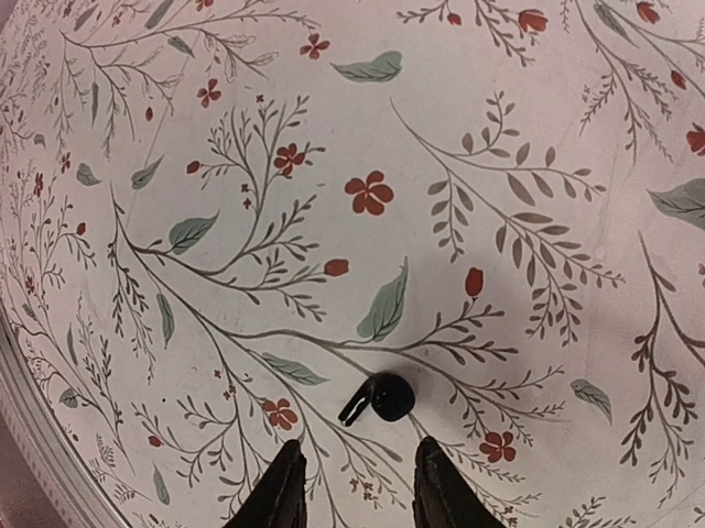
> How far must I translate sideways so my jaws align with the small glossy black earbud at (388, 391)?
1.1 centimetres right
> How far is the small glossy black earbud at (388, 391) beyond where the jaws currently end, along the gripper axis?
3.5 centimetres
